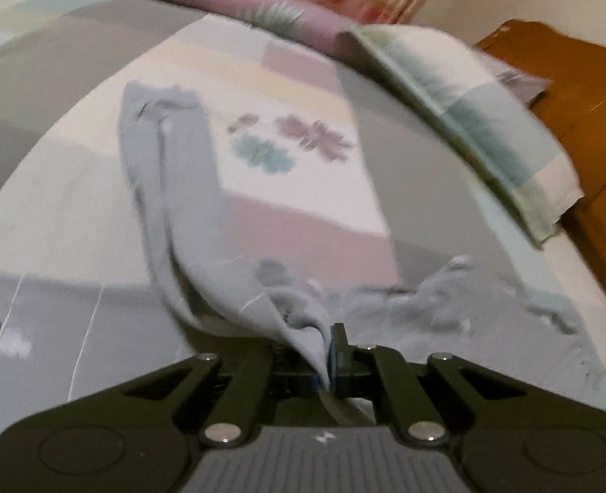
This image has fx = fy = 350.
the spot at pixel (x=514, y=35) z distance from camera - 121.6 centimeters
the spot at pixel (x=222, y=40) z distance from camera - 56.9 centimeters
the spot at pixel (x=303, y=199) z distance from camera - 32.6 centimeters
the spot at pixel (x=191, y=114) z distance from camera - 32.9 centimeters
